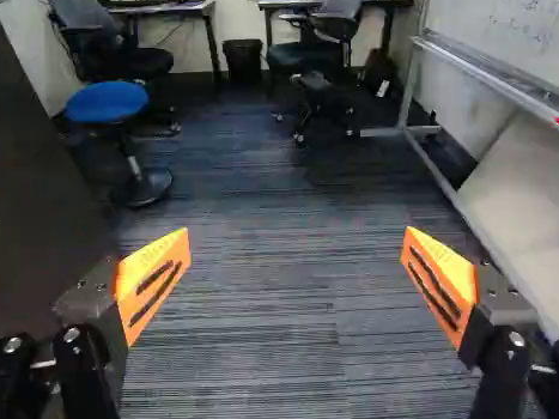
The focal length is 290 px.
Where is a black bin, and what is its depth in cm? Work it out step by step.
Pixel: (243, 52)
Edge pixels: (242, 40), (242, 84)
Size in the image = 84 − 40 = 44 px
True size ≈ 40.5 cm
Distance = focal length × true size / size in the image = 290 × 40.5 / 44 = 266.9 cm
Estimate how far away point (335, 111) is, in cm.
226.9
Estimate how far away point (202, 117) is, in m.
2.300
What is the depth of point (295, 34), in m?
2.782
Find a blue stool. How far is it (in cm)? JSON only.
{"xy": [104, 105], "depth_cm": 117.6}
